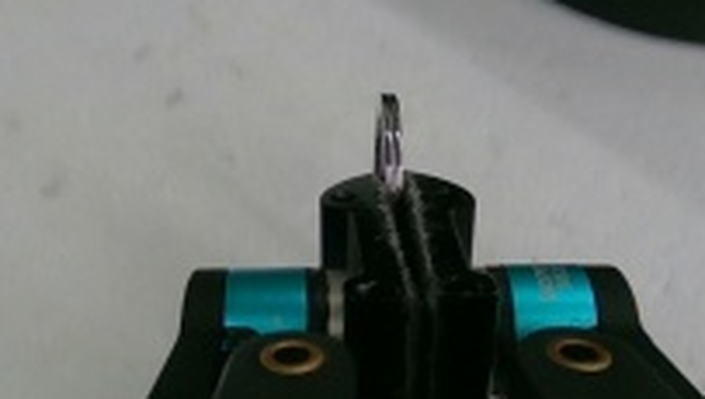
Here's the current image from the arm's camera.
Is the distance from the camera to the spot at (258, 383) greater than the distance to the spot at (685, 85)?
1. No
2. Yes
1. No
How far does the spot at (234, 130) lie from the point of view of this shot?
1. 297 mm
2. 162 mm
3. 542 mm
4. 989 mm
2. 162 mm
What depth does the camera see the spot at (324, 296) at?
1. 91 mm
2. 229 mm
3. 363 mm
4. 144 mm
1. 91 mm
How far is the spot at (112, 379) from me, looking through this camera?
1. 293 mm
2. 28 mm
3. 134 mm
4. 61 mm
3. 134 mm
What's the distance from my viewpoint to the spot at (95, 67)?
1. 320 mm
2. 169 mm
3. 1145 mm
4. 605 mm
2. 169 mm
